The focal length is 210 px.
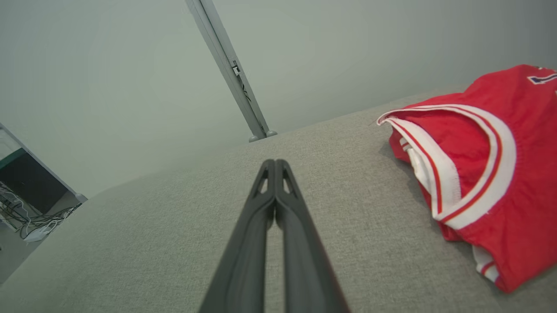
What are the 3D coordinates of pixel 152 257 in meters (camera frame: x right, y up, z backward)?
(-0.166, -0.139, -0.281)

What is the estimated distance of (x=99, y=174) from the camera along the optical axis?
95.5 centimetres

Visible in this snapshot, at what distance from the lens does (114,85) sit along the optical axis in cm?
70.7

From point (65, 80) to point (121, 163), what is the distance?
1.183ft

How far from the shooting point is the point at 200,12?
57.0 centimetres

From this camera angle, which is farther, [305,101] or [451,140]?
[305,101]

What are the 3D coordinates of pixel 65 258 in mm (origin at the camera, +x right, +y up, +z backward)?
(-374, -185, -360)

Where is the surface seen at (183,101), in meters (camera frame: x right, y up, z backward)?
(-0.316, 0.179, -0.724)

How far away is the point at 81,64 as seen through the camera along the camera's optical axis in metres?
0.671

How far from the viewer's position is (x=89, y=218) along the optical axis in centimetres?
46.6

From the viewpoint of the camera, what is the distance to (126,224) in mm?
373

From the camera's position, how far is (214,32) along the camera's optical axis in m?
0.601

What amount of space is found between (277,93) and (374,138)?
0.429 m

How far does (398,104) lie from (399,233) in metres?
0.281

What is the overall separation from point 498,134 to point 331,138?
0.214m

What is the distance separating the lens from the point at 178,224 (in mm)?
313

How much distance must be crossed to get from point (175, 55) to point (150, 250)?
1.871ft

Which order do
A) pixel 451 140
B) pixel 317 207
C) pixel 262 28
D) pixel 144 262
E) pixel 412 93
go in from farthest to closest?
pixel 412 93 → pixel 262 28 → pixel 144 262 → pixel 317 207 → pixel 451 140

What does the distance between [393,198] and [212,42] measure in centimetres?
62.0

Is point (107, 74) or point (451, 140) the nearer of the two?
point (451, 140)

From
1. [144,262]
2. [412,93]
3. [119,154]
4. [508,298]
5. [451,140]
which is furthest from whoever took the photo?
[119,154]

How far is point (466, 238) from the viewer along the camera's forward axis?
153 mm

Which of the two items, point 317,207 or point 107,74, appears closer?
point 317,207
